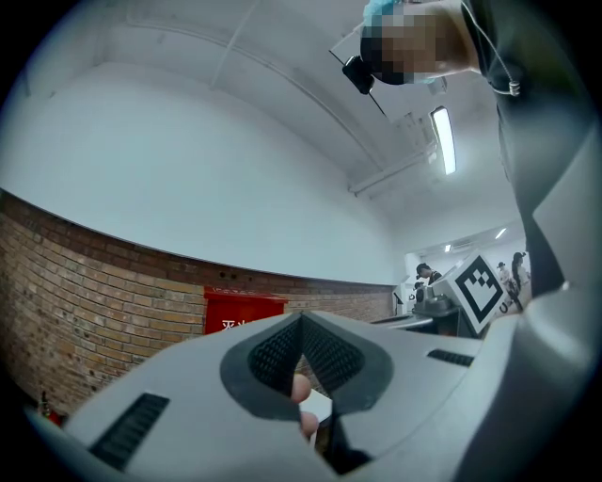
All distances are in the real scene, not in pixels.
1. What's the length of the vector from the spot at pixel (272, 178) to the spot at pixel (311, 224)?
54.0 cm
2. What's the depth to the spot at pixel (366, 204)?
238.1 cm
3. Tell which is farther away: the spot at pixel (221, 145) or the spot at pixel (324, 219).
the spot at pixel (324, 219)
4. distance the spot at pixel (236, 204) and the spot at pixel (221, 145)
53.4 cm
